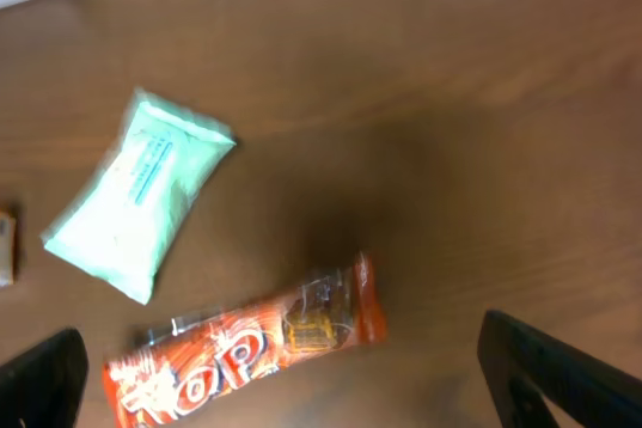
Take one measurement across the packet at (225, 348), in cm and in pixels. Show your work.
Actual size ~ 16.8 cm
Opposite edges: (107, 395), (375, 291)
Apparent size = sqrt((375 - 107)**2 + (395 - 291)**2) = 287 px
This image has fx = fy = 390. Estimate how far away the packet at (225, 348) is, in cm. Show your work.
Distance from the camera = focal length * actual size / apparent size = 390 * 16.8 / 287 = 22.8 cm
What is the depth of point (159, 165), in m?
0.264
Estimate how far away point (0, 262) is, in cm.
26.7
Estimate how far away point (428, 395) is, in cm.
22.7
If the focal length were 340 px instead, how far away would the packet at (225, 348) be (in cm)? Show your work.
Distance from the camera = focal length * actual size / apparent size = 340 * 16.8 / 287 = 19.9 cm
